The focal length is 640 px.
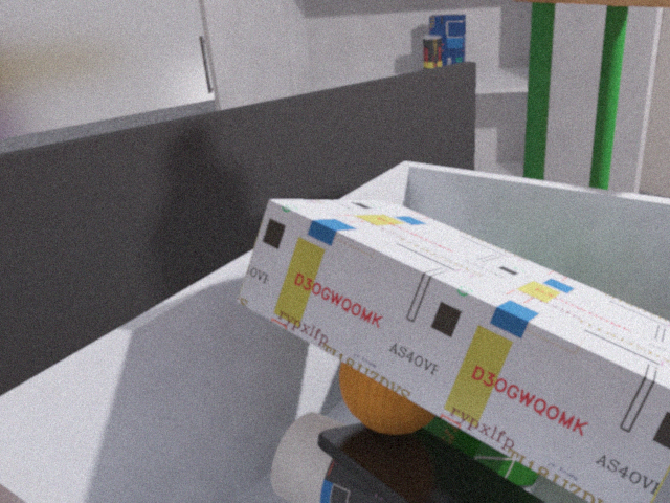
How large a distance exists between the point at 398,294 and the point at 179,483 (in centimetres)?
20.5

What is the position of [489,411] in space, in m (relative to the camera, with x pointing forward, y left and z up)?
(0.272, -0.066, -0.068)

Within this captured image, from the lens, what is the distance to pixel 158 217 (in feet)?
2.716

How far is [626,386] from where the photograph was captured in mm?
244

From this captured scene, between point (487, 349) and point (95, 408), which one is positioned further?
point (95, 408)

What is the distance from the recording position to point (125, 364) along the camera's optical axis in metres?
0.344

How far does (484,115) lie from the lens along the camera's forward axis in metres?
2.085

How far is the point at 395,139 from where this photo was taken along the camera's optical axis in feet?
3.231

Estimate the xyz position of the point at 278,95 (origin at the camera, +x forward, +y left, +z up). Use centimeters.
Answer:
(177.8, 15.4, 43.0)

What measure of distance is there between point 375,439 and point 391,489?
0.057m

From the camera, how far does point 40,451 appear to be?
0.313 meters

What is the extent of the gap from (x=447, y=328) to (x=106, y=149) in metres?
0.602

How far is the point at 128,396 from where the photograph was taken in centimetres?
35.0

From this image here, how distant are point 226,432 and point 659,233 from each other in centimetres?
33.1

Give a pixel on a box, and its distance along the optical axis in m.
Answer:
[484, 341], 0.271 m

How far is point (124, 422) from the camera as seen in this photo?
1.154ft

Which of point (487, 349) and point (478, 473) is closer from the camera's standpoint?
point (487, 349)
